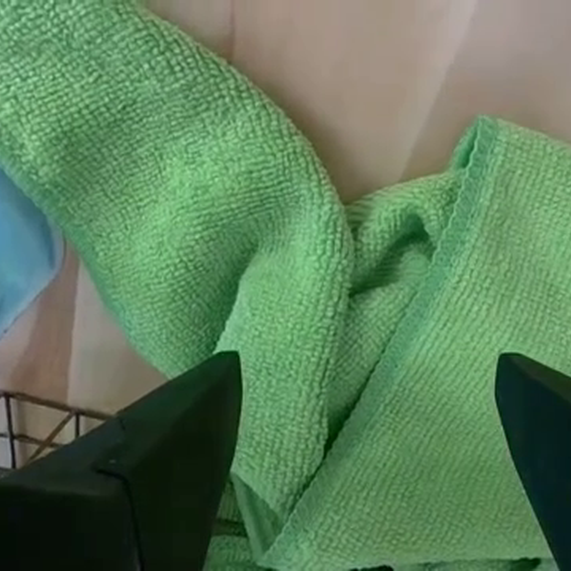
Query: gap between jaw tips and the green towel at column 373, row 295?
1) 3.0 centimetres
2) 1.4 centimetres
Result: 1) 3.0 centimetres
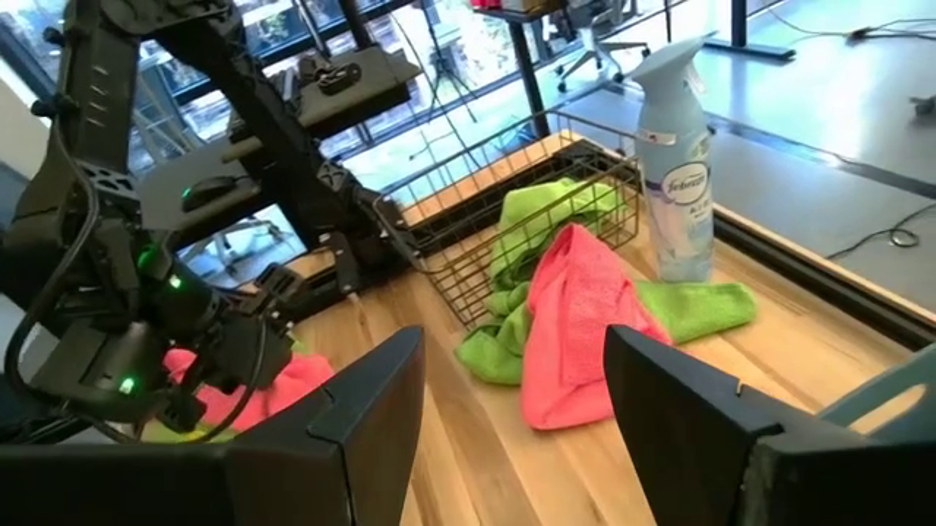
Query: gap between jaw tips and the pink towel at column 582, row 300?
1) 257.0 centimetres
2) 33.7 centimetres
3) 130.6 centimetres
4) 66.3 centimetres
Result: 2) 33.7 centimetres
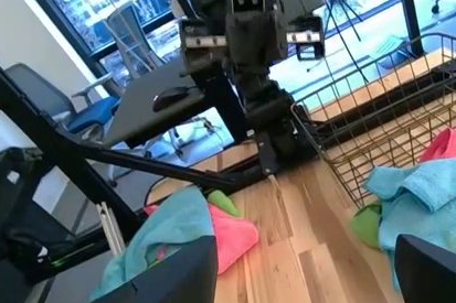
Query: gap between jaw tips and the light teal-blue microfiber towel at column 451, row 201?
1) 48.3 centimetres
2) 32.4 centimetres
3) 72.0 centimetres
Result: 2) 32.4 centimetres
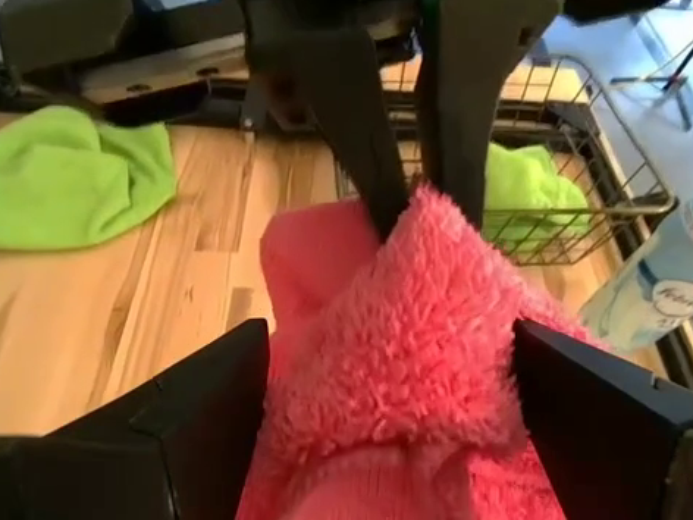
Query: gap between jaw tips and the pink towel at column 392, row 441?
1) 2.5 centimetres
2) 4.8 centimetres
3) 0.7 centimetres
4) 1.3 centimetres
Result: 1) 2.5 centimetres
